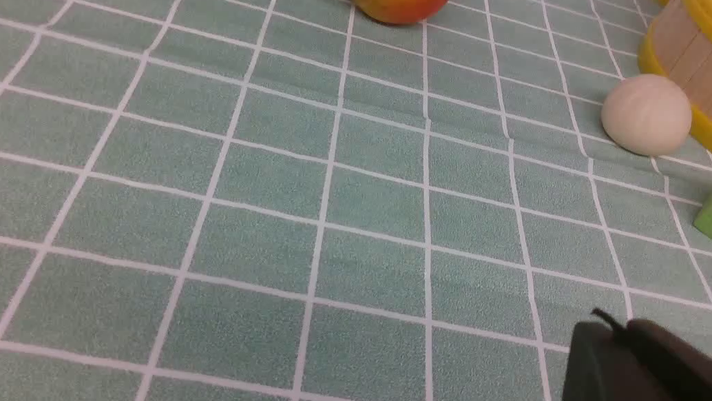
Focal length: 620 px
depth at the point at (265,333): 22.4 cm
range the point at (265,333) to the point at (631,344): 14.7 cm
3D distance between the point at (551,204) and the point at (430,265): 8.9 cm
Distance (the point at (597,363), the point at (301,290)): 15.6 cm
the point at (430,265) farther than the point at (631,344) by: 16.4 cm
depth reading for the point at (551,204): 31.7 cm
